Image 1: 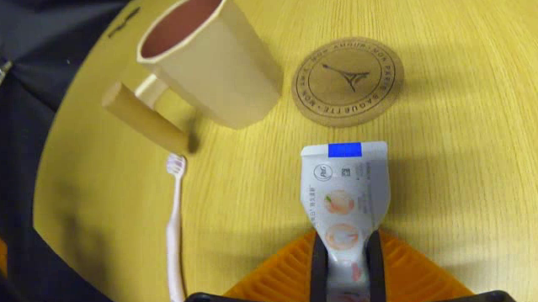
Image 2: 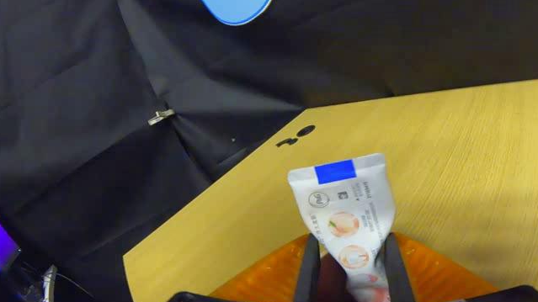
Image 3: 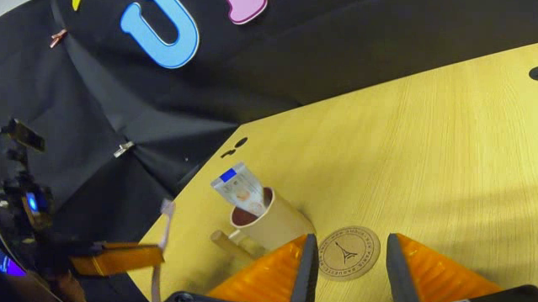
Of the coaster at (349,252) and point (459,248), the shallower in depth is point (459,248).
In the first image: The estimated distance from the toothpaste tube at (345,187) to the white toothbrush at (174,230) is 177 millimeters.
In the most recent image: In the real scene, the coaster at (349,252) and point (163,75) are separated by 906 millimeters, point to point.
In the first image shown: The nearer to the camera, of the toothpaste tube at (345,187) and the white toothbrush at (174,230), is the toothpaste tube.
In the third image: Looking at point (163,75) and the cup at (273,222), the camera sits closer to the cup at (273,222).
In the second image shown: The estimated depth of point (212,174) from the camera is 1146 millimeters.
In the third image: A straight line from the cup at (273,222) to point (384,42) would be 469 millimeters long.
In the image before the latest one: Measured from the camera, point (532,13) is 201 millimeters away.
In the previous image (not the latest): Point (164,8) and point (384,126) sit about 890 millimeters from each other.
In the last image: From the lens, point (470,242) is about 197 millimeters away.
